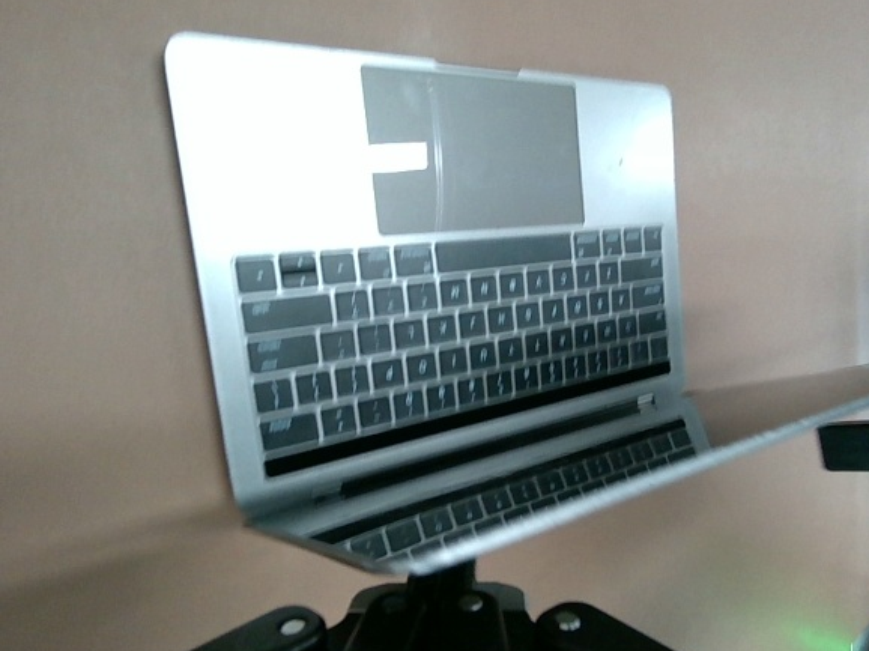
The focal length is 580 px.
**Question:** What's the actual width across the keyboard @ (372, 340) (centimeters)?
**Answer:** Approx. 9.7 centimetres.

